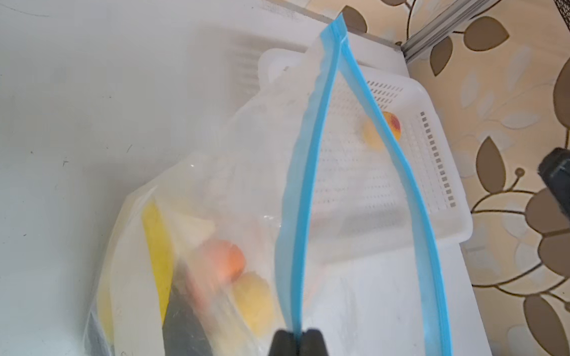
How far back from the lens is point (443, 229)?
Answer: About 52.2 cm
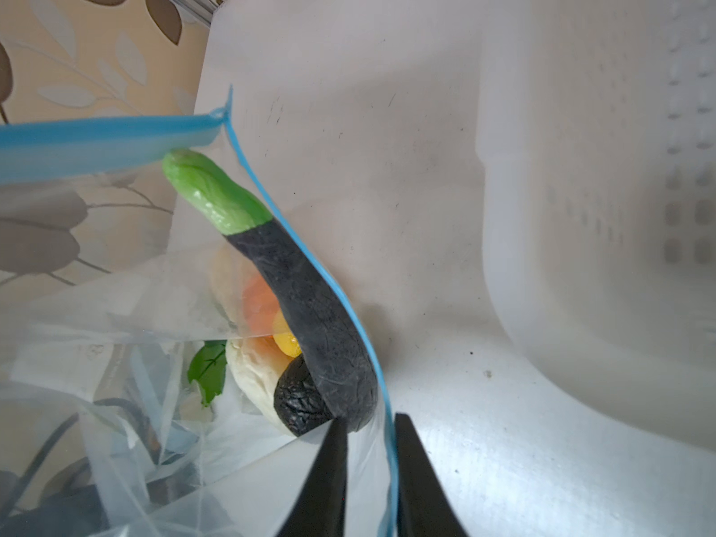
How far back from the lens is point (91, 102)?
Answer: About 54.5 cm
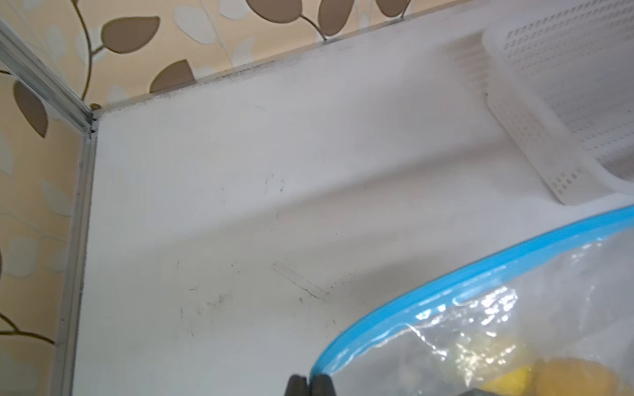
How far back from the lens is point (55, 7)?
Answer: About 48.1 cm
